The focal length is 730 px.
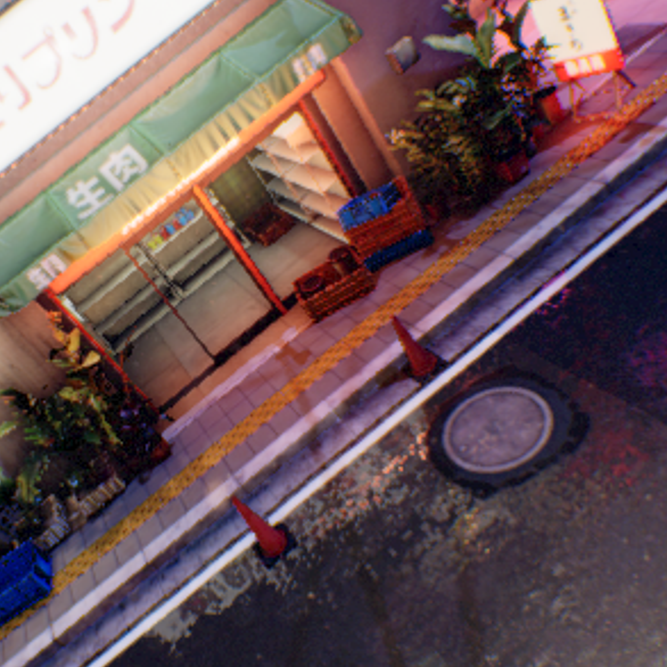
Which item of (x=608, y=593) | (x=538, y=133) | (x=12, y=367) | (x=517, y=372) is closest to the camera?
(x=608, y=593)

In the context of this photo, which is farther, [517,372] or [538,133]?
[538,133]

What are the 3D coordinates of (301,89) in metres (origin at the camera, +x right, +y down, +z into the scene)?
(-0.46, -3.10, 9.26)

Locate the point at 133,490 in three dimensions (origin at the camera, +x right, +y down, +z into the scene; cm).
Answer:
(-264, 205, 923)

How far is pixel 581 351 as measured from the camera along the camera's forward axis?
7891mm

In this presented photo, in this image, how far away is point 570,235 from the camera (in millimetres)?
9204

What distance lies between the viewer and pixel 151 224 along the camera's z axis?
9139 millimetres

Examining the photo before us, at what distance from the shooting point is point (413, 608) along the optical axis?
21.8 ft

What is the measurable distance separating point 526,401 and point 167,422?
4.76m

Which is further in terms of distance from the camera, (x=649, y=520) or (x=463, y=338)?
(x=463, y=338)

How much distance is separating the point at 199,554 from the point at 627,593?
4274mm

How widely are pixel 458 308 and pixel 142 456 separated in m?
4.48

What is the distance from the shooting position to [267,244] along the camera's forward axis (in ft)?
40.1

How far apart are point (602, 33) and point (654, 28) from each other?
2.12 metres

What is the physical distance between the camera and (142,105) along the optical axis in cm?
839

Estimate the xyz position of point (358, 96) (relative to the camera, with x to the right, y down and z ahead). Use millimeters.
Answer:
(249, -3024, 9430)

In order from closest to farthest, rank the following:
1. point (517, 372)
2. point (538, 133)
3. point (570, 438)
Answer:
point (570, 438) < point (517, 372) < point (538, 133)

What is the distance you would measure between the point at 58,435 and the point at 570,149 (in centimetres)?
757

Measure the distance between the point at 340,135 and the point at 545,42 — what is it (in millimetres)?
2841

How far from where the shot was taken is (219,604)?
24.8ft

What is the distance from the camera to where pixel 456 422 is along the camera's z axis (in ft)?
26.1

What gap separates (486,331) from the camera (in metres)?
8.72

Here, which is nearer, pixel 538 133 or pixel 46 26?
pixel 46 26
